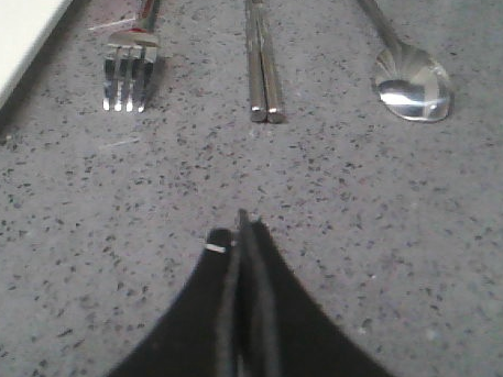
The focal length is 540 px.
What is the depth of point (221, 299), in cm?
8.4
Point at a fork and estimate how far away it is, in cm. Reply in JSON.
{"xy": [132, 50], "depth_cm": 24.1}
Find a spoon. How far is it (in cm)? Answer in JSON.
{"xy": [414, 86], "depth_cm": 26.4}
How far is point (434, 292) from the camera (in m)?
0.166
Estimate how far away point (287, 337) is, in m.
0.073
